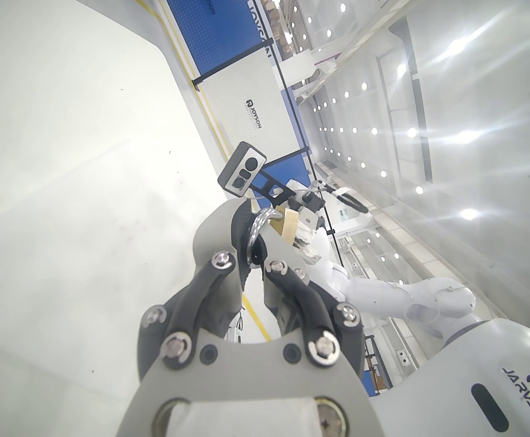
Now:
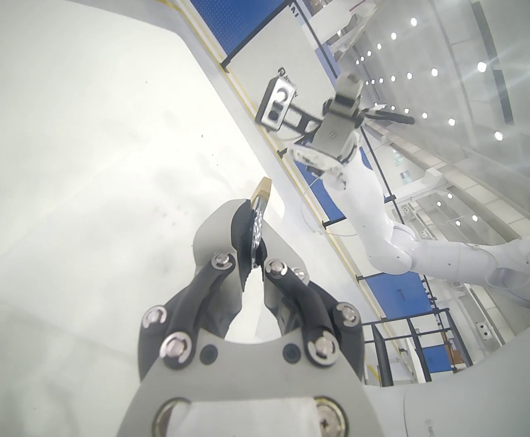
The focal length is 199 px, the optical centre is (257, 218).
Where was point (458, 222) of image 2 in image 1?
[383, 258]
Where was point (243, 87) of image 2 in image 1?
[211, 108]
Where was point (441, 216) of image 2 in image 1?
[370, 252]
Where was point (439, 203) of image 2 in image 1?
[368, 240]
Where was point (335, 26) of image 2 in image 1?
[300, 75]
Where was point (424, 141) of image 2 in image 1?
[361, 186]
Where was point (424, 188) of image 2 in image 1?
[358, 226]
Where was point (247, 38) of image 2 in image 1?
[222, 65]
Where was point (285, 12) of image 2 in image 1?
[260, 51]
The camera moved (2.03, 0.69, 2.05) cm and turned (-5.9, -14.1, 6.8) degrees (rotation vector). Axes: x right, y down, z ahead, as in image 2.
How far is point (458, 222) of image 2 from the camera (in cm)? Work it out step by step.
Match in image 1: (383, 258)
Lens distortion: too large to triangulate
Depth by eye: about 532.9 cm
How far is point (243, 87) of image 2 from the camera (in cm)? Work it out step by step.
Match in image 1: (211, 108)
Lens distortion: small
With the camera's turn undone = (211, 108) rotated by (5.9, 14.1, -6.8) degrees = (245, 88)
Disparity in x = 245 - 243 = 2 px, too small to triangulate
Depth by eye: about 250.5 cm
